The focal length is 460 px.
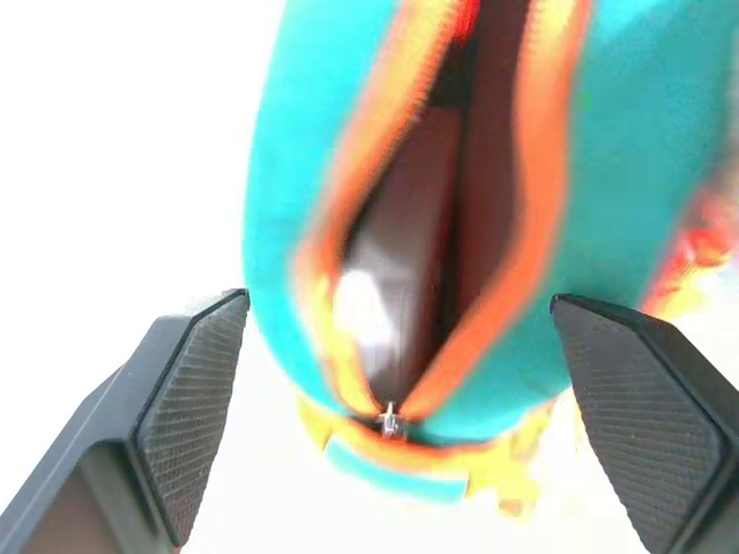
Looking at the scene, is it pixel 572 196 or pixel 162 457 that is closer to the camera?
pixel 162 457

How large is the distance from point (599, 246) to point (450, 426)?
2.41 inches

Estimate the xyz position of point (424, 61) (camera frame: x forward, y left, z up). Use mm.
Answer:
(87, -11, 42)

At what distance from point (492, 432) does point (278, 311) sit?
0.067 m

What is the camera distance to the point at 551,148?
3.39 inches

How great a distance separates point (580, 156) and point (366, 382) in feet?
0.242

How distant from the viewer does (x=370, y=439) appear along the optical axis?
0.429ft

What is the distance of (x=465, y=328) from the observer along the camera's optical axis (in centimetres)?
10.7

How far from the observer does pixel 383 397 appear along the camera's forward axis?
0.384 feet

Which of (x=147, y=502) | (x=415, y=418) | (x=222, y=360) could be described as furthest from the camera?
(x=415, y=418)

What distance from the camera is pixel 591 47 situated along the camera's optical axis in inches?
3.15

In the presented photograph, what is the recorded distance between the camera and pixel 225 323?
0.086 m

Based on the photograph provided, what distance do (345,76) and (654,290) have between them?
0.078 meters

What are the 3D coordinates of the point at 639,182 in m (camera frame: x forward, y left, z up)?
(0.088, -0.053, 0.019)

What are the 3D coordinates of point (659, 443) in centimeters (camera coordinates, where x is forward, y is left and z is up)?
(6.8, -4.4, -2.5)

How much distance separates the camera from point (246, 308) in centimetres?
10.1

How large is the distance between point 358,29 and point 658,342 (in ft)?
0.246

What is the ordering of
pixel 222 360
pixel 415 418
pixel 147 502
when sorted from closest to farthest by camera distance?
pixel 147 502 < pixel 222 360 < pixel 415 418

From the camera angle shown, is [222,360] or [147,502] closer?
[147,502]

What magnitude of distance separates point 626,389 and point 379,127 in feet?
0.220

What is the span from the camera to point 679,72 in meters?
0.082

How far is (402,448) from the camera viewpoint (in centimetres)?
13.2

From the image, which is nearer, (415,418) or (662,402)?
(662,402)
